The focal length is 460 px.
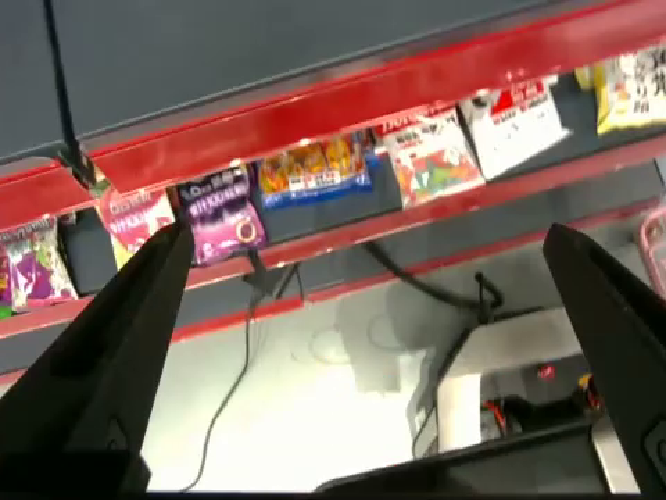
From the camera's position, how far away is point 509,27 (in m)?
0.26

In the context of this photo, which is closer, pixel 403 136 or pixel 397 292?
pixel 403 136

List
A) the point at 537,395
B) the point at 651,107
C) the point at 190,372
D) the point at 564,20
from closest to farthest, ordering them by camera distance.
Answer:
the point at 564,20 < the point at 651,107 < the point at 537,395 < the point at 190,372

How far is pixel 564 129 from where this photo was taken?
0.65 m

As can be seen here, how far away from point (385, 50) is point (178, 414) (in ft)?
3.70

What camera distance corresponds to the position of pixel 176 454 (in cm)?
115.2

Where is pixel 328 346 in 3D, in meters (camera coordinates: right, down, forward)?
(-0.012, 0.245, 1.134)

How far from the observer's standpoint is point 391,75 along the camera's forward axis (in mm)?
272

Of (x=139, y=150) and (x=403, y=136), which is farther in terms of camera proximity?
(x=403, y=136)

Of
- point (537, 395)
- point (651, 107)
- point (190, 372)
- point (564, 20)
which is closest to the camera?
point (564, 20)

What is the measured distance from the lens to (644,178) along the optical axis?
3.274ft

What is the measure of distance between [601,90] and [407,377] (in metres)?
0.75

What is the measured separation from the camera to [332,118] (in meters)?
0.29

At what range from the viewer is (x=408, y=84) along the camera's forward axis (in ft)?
0.92

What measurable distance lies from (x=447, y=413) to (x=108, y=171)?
0.85 m

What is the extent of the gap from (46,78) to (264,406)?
991 mm

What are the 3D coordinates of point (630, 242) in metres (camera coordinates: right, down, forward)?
(0.718, -0.018, 1.075)

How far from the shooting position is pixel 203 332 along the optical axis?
1093mm

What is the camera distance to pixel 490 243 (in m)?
1.04

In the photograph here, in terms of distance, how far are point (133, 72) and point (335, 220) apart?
0.41 metres

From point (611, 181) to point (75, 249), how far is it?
1.09 meters

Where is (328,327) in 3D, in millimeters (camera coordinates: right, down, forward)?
(-12, 197, 1137)

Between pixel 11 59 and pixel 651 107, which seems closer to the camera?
pixel 11 59
